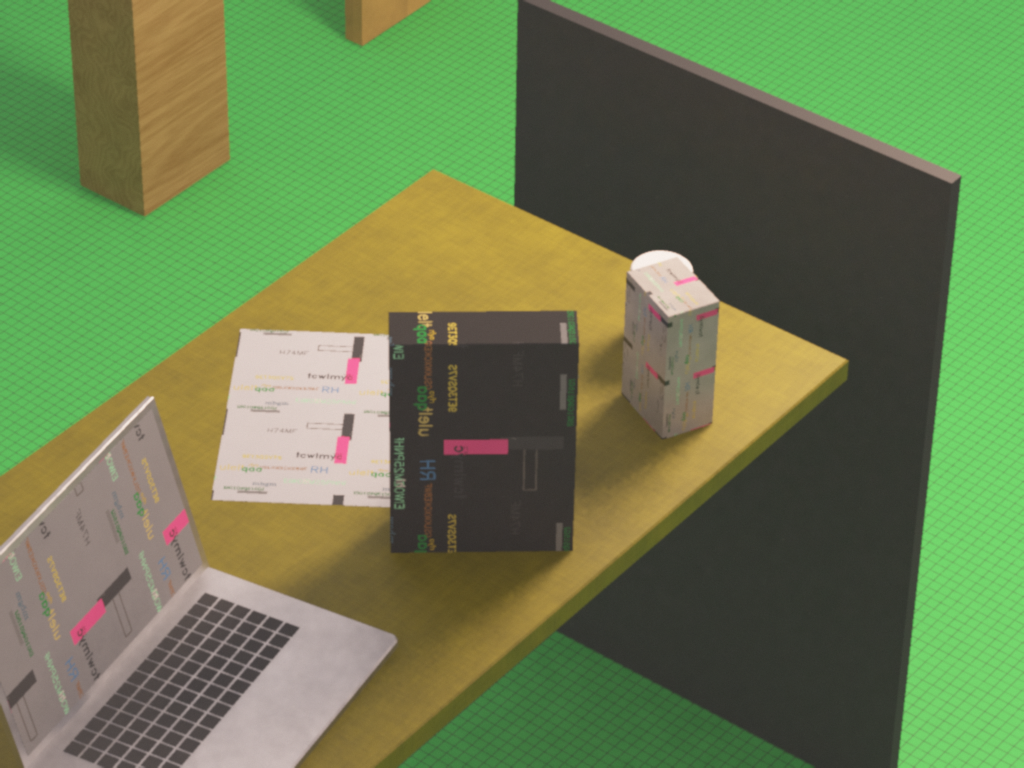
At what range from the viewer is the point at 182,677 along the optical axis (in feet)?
12.06

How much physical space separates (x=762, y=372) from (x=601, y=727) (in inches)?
34.47

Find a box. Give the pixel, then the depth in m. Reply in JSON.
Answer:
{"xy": [482, 430], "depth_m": 3.751}

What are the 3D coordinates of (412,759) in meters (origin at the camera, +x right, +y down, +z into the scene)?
(-0.128, 0.482, 4.774)

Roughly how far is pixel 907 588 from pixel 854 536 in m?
0.09

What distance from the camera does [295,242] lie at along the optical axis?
5.66 meters

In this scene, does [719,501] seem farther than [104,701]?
Yes

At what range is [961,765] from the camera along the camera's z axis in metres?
4.78

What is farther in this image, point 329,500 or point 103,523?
point 329,500

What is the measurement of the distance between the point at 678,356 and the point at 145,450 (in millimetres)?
598

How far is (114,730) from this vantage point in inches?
142.32

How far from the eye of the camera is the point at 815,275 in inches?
170.64

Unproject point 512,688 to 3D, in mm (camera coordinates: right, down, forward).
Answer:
(1, 399, 4881)

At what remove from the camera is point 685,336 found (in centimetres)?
392.7

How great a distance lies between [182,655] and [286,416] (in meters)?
0.41

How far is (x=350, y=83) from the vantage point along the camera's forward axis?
19.695ft

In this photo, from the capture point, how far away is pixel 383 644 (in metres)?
3.72

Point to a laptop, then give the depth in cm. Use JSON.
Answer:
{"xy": [159, 632], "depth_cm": 372.9}

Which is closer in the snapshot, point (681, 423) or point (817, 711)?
point (681, 423)
